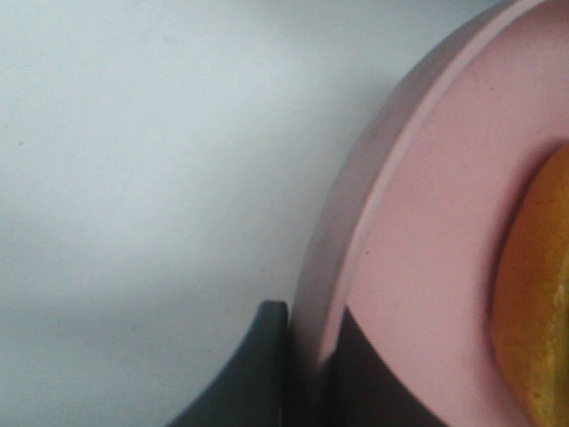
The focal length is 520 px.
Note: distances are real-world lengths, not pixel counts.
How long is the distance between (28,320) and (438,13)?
20.9 cm

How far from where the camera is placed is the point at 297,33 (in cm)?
20.2

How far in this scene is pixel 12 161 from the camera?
0.158 m

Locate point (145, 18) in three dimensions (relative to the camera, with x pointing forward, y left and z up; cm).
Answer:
(17.1, 4.5, 6.3)

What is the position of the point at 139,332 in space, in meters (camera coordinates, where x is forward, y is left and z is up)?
(0.189, 0.051, -0.042)

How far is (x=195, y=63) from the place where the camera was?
18.2 centimetres

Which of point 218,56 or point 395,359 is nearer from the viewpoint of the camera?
point 395,359

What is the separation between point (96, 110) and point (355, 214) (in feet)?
0.347

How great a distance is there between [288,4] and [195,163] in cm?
7.1

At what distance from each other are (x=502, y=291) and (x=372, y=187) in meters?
0.081

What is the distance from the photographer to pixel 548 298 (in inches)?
5.60

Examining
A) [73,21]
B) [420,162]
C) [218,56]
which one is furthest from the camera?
[218,56]

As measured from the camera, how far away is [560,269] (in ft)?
0.464

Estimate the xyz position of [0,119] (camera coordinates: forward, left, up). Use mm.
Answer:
(155, 82, 27)

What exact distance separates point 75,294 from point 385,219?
0.105 meters

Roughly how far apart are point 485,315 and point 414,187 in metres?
0.050

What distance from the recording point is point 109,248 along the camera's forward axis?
0.582 ft

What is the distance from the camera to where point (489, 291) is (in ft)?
0.525

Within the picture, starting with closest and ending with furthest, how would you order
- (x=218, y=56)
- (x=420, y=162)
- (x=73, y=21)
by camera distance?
(x=420, y=162) < (x=73, y=21) < (x=218, y=56)

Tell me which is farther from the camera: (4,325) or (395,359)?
(4,325)

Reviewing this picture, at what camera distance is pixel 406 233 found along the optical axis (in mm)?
141

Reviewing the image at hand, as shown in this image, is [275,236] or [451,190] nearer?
[451,190]

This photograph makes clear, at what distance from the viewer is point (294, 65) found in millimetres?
203
